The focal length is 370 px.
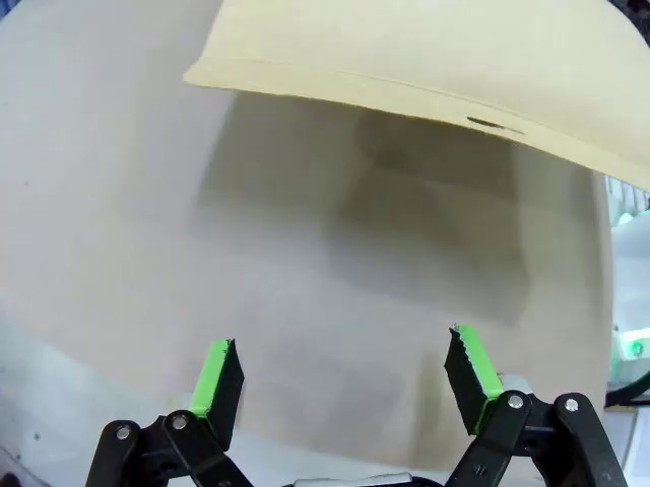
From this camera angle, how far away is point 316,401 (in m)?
0.159

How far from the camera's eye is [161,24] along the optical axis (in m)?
0.225

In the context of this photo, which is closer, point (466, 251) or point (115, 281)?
point (115, 281)

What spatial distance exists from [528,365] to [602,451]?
4.70 inches

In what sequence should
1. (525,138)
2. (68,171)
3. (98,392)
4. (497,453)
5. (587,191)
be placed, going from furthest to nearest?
1. (587,191)
2. (68,171)
3. (98,392)
4. (525,138)
5. (497,453)

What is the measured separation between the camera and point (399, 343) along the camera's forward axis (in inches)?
6.70

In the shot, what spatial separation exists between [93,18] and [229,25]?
0.216m

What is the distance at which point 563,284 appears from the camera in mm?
188

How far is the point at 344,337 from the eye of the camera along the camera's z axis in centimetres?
16.9

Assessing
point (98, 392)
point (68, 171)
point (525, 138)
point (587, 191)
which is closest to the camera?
point (525, 138)

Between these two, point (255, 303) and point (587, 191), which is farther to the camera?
point (587, 191)

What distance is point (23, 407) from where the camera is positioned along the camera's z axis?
0.140 metres

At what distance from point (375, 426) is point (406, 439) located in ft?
0.057

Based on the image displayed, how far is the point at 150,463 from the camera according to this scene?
3.22 inches

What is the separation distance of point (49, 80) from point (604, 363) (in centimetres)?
43.5

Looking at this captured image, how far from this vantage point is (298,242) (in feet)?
0.594

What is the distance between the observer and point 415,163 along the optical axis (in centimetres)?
20.2

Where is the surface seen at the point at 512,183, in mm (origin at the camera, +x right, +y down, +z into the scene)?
(116, -41, 205)

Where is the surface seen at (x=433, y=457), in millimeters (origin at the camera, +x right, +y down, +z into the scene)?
(53, 101, 154)

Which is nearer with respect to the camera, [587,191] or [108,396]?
[108,396]

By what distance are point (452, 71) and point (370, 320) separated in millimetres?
116

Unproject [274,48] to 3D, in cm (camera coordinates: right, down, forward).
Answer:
(-1.9, -7.8, 12.7)
